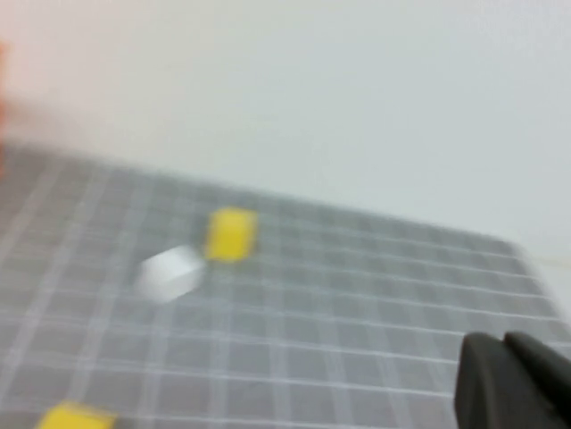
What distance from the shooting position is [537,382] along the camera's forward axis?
9.3 centimetres

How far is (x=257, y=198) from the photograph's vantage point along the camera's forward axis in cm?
63.4

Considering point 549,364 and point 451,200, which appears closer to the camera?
point 549,364

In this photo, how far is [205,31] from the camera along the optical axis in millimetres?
557

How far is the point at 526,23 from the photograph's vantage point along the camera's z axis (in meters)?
0.560

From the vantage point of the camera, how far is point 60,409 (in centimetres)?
30.9

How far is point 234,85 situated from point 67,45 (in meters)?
0.174

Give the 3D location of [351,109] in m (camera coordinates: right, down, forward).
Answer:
(0.076, -0.130, 0.604)

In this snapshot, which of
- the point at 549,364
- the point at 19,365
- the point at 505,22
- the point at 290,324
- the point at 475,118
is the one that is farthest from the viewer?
the point at 475,118

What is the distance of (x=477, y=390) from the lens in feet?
0.336

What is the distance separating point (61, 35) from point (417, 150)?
40.6 centimetres

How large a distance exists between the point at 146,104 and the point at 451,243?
0.392 metres

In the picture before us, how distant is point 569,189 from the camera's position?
67.2 cm

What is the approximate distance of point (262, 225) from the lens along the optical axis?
589mm

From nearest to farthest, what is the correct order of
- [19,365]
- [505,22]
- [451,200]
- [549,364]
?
[549,364]
[19,365]
[505,22]
[451,200]

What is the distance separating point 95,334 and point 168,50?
0.309 m

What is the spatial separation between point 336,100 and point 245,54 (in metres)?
0.110

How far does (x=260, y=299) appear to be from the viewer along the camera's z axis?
0.485 meters

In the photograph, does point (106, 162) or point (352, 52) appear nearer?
point (352, 52)

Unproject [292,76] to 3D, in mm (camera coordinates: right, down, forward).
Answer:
(9, -161, 582)

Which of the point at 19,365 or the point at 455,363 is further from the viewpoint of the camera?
the point at 455,363

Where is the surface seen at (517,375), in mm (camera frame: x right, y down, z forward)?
(41, 26, 95)

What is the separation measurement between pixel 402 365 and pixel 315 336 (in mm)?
78
